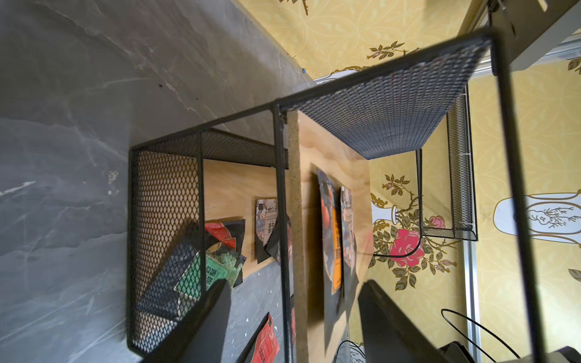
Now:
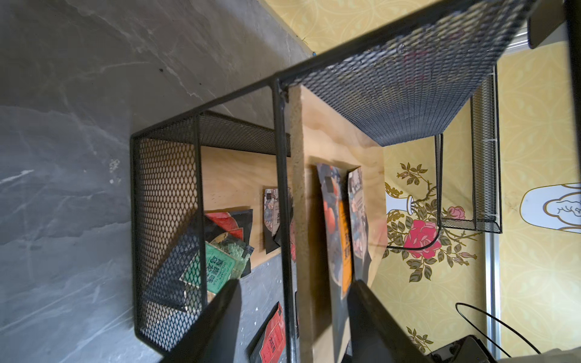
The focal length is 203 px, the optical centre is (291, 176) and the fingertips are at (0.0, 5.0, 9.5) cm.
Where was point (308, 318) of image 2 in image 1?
[303, 316]
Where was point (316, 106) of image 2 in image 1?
[310, 127]
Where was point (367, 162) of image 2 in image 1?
[354, 175]
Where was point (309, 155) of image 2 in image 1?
[304, 171]
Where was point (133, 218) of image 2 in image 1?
[129, 228]
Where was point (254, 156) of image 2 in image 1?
[246, 167]
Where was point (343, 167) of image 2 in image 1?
[334, 180]
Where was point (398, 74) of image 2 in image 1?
[379, 102]
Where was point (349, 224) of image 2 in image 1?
[340, 230]
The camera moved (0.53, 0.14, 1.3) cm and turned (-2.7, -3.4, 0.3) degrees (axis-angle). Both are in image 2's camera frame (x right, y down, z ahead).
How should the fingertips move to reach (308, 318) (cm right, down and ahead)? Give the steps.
Same point in image 1: (303, 316)
Lens distortion: small
Without the rotation = (303, 316) rotated by (2.7, 3.4, -0.3) degrees = (315, 303)
Shift in y = 303 - 318 = -15 px
Pixels from centre = 303 - 176 = 127 px
Depth = (focal length * move down - pixels from centre * move ahead) / shift = (203 * 0.14 - 127 * 1.3) / (-15) = (28.42 - 165.1) / (-15) = -136.68 / (-15) = 9.1 cm
Right of the camera ≈ 0.8 cm
Down from the camera ≈ 6.0 cm
Offset = (right, down, depth) - fingertips = (0.8, 6.0, 9.1) - (0.0, 5.0, 9.5) = (0.8, 1.0, -0.4) cm
Is that point where the fingertips would close? yes
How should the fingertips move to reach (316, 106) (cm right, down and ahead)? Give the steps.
Same point in image 1: (310, 127)
Lens distortion: small
Without the rotation = (310, 127) rotated by (2.7, 3.4, -0.3) degrees = (322, 116)
Shift in y = 116 - 106 = 10 px
Pixels from centre = 116 - 176 = -60 px
Depth = (focal length * move down - pixels from centre * move ahead) / shift = (203 * 0.14 - (-60) * 1.3) / 10 = (28.42 - (-78)) / 10 = 106.42 / 10 = 10.6 cm
Right of the camera ≈ 1.3 cm
Down from the camera ≈ -3.4 cm
Offset = (right, down, depth) - fingertips = (1.3, -3.4, 10.6) - (0.0, 5.0, 9.5) = (1.3, -8.4, 1.1) cm
Is that point where the fingertips would close? no
